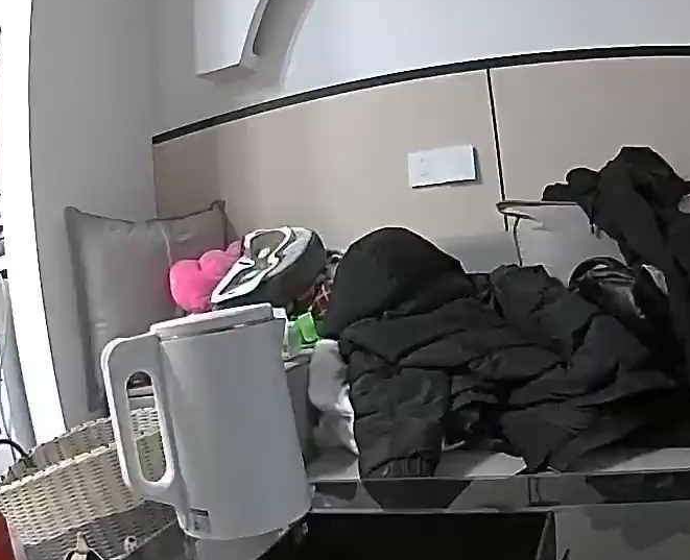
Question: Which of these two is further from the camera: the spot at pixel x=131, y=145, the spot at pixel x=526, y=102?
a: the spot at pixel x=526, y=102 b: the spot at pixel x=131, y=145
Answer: b

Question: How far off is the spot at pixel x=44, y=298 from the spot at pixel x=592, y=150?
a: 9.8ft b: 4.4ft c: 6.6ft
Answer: b

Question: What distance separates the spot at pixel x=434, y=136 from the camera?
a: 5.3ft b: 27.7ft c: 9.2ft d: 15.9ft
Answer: a

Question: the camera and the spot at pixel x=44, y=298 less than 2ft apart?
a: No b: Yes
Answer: a

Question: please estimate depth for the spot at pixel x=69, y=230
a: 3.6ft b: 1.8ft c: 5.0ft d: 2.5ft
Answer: c

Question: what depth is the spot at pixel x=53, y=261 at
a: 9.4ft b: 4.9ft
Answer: b

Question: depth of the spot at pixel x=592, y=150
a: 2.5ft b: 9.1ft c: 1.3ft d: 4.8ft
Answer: d

